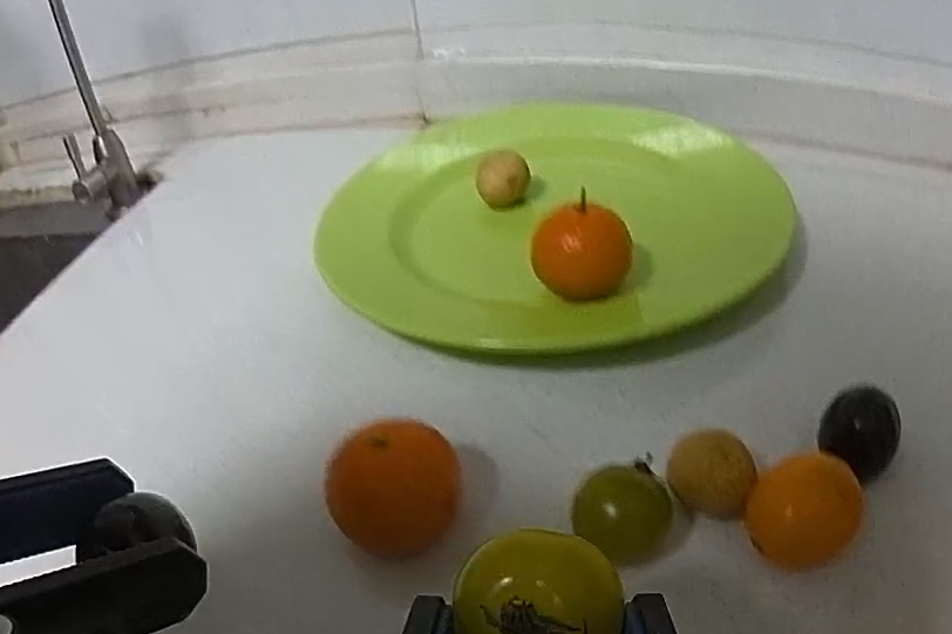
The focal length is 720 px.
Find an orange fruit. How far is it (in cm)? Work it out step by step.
Pixel: (393, 481)
Edge pixels: (392, 420), (392, 557)
Size in pixels = 557 - 420 = 137 px
Real size ~ 3.9 cm
Depth = focal length * real size / size in pixels = 720 * 3.9 / 137 = 20.5 cm
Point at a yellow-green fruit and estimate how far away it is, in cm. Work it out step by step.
Pixel: (712, 469)
Edge pixels: (670, 454), (751, 487)
Size in pixels = sqrt((751 - 670)**2 + (487 - 454)**2) = 87 px
Real size ~ 2.6 cm
Depth = focal length * real size / size in pixels = 720 * 2.6 / 87 = 21.5 cm
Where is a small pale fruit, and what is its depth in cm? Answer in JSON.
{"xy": [503, 178], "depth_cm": 32.6}
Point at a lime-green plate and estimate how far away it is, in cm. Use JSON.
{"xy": [406, 247], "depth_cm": 31.9}
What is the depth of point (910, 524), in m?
0.20
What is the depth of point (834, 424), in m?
0.21
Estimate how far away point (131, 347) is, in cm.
30.2
